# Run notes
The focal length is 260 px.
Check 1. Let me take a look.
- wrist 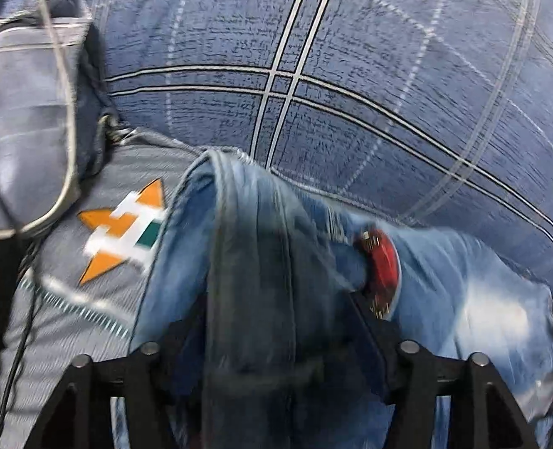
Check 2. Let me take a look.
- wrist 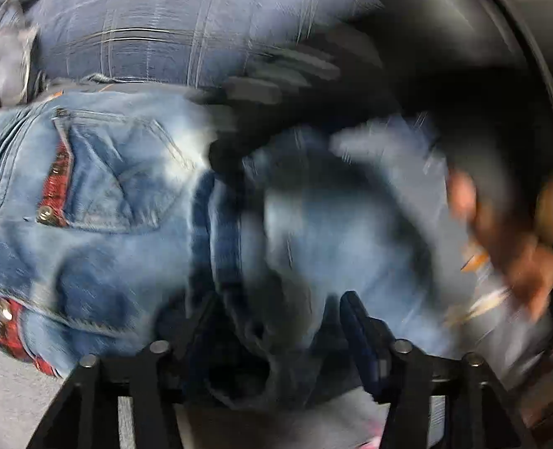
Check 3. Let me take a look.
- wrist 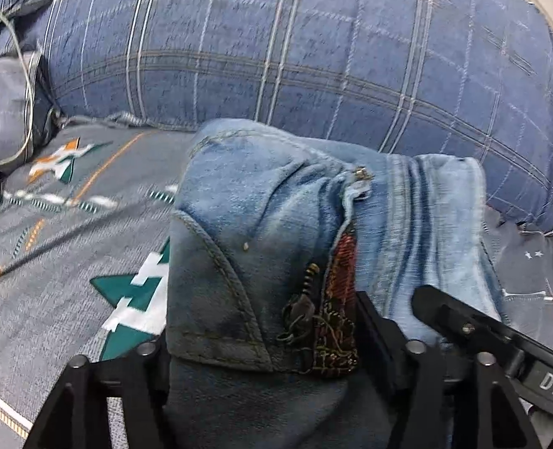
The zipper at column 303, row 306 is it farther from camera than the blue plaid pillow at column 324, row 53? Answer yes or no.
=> no
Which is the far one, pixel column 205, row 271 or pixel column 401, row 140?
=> pixel column 401, row 140
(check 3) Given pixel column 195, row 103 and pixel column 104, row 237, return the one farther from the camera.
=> pixel column 195, row 103
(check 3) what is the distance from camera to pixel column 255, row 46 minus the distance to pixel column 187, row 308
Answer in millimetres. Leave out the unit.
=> 125
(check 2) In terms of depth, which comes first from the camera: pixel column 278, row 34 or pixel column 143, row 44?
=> pixel column 143, row 44
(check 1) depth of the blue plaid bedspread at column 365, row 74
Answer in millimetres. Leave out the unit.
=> 121
